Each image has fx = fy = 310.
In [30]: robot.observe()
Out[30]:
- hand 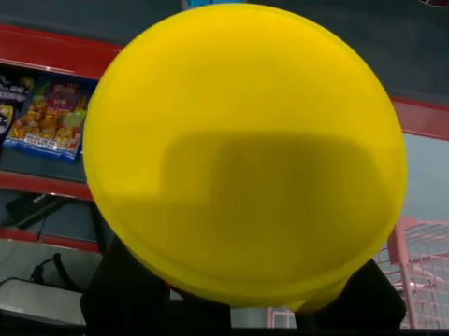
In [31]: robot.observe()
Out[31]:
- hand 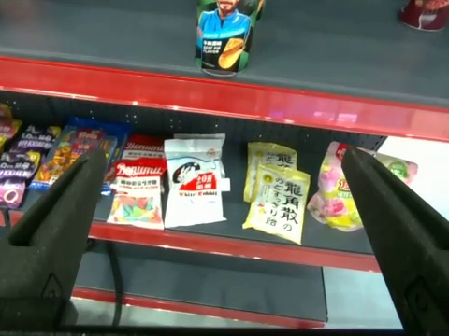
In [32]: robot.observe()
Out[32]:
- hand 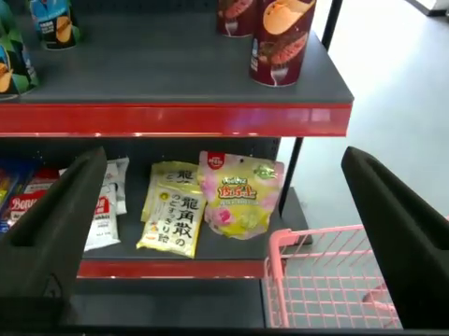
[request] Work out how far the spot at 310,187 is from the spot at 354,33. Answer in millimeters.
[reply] 1787 millimetres.
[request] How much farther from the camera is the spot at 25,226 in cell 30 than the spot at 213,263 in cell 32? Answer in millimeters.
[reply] 283 millimetres.
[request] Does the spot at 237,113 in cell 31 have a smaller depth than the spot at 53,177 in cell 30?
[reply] Yes.
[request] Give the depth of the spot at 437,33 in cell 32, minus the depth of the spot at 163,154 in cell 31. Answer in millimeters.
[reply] 1993 millimetres.
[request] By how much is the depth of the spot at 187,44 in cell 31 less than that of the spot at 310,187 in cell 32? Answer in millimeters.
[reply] 1161 millimetres.
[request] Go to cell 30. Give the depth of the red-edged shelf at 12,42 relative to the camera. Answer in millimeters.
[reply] 310 millimetres.
